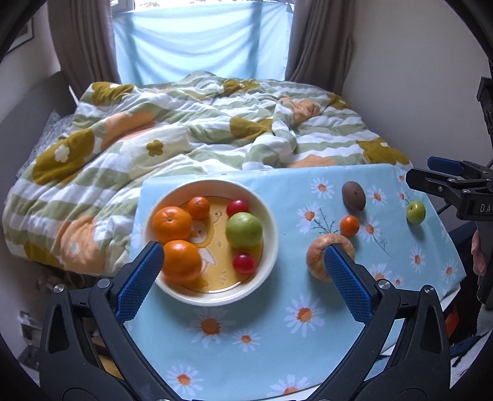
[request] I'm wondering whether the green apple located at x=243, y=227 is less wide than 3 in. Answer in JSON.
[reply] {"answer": true}
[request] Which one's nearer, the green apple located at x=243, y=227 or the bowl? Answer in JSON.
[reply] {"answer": "green apple"}
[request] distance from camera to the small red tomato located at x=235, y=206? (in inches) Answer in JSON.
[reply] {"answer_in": 11.6}
